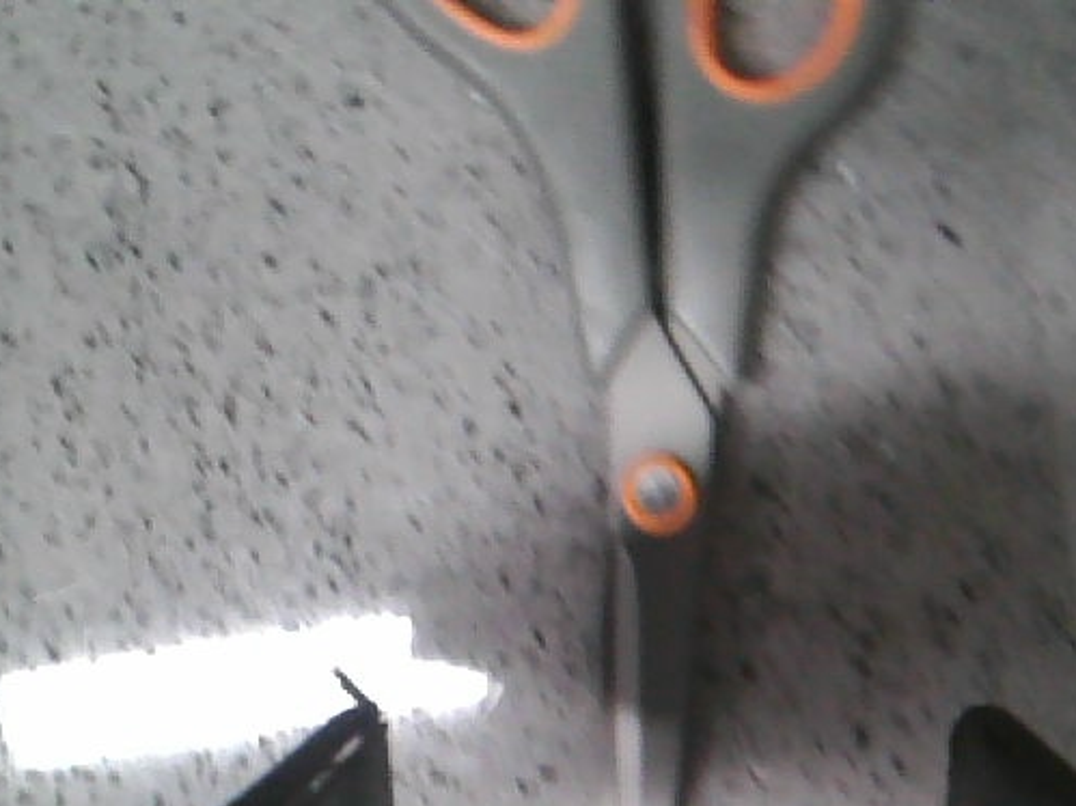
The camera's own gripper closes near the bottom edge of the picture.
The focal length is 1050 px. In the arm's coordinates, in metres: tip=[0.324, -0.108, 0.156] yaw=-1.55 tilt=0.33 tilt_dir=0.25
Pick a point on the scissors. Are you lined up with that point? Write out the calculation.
Scissors: at (667, 149)
Spot straight below the gripper: (709, 688)
Error right in the picture ≈ -0.003 m
Error up in the picture ≈ 0.079 m
Picture right, in the arm's axes = (cos(yaw), sin(yaw)) = (cos(-1.55), sin(-1.55)) = (0.021, -1.000)
Picture up, in the arm's axes = (-sin(yaw), cos(yaw)) = (1.000, 0.021)
Move = error right × picture right + error up × picture up = -0.003 × (0.021, -1.000) + 0.079 × (1.000, 0.021) = (0.079, 0.005) m
New position = tip + move = (0.324, -0.108) + (0.079, 0.005) = (0.403, -0.103) m
Distance to move = √(0.079² + 0.005²) = 0.079 m
Lined up (within 0.02 m)? 0.079 ≥ 0.02, so no
